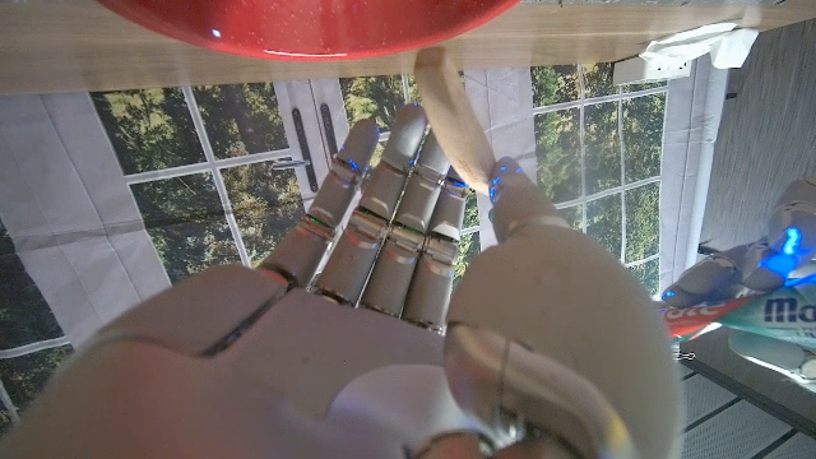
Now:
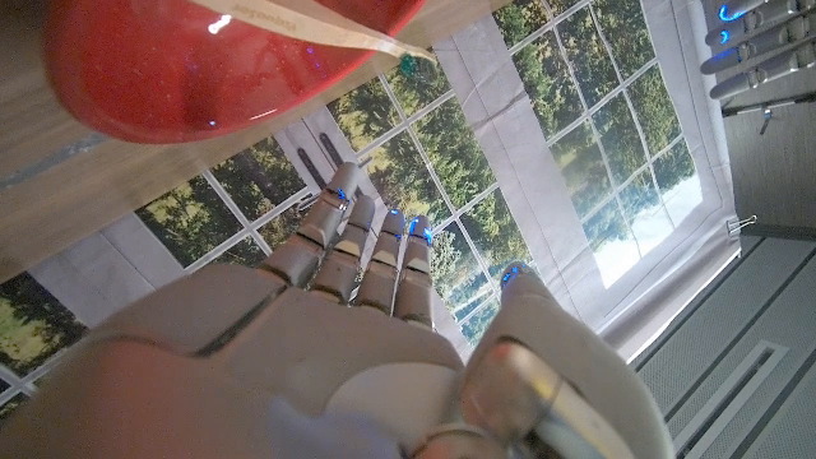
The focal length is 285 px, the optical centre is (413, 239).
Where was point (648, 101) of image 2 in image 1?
[640, 212]
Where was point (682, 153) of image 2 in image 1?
[653, 272]
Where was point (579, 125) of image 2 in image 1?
[572, 206]
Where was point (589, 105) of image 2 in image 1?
[588, 192]
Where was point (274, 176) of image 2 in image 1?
[259, 124]
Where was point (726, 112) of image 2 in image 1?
[702, 250]
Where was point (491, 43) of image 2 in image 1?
[519, 95]
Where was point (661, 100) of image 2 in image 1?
[651, 215]
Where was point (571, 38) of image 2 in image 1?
[593, 125]
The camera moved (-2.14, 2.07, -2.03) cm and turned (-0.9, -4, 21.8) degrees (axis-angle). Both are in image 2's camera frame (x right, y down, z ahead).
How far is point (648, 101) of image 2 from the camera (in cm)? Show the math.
Same point in image 1: (640, 212)
Lens distortion: small, but non-square pixels can throw off triangulation
Depth by eye ≈ 70.5 cm
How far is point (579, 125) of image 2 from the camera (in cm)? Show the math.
Same point in image 1: (572, 206)
Lens distortion: small, but non-square pixels can throw off triangulation
Depth by eye ≈ 65.6 cm
